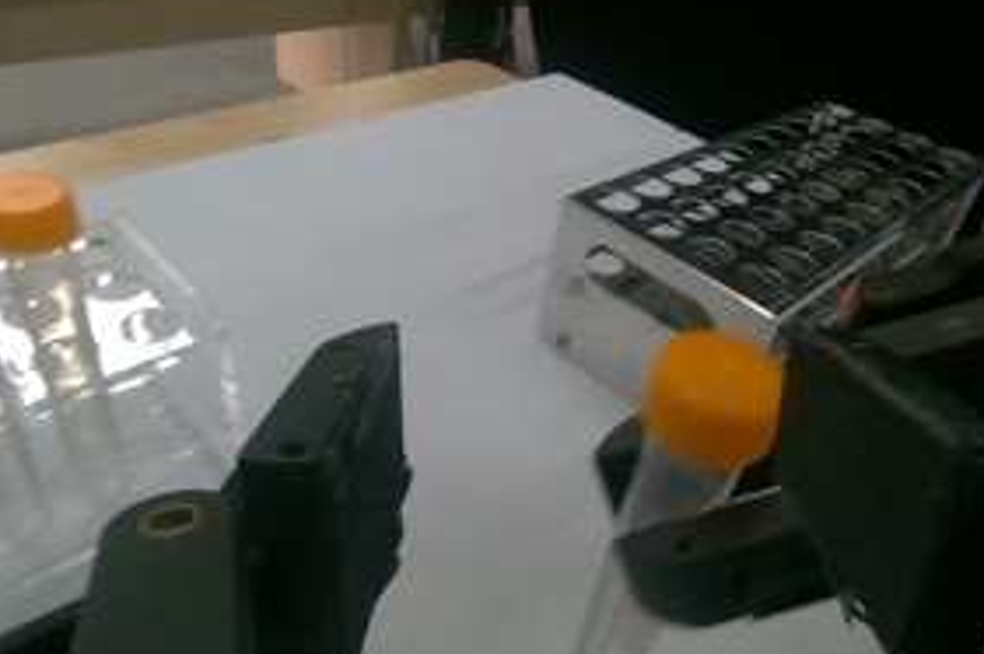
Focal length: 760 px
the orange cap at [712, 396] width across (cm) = 2.0
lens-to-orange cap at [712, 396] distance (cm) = 11.4
